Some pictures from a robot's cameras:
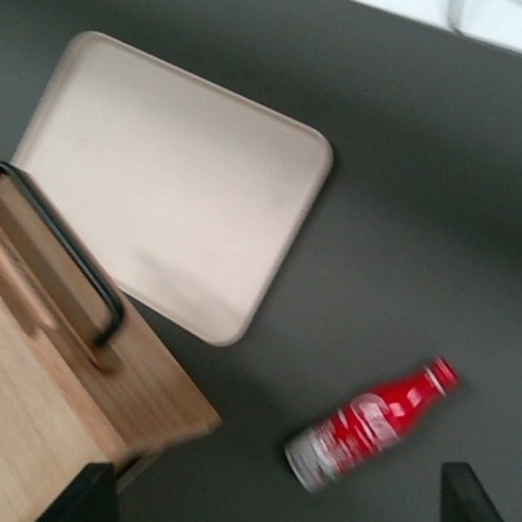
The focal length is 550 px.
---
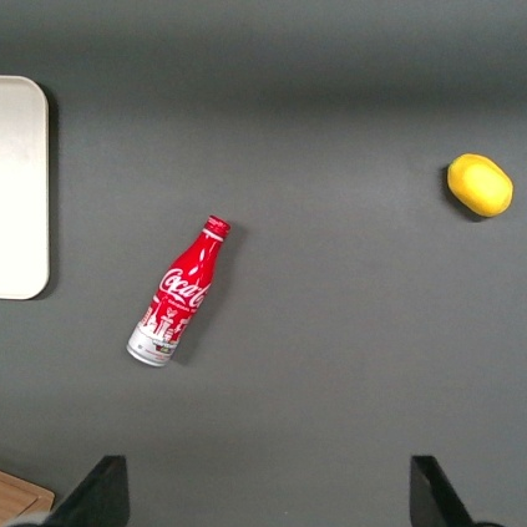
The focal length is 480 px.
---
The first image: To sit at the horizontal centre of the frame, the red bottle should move left.
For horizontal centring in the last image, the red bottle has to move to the right.
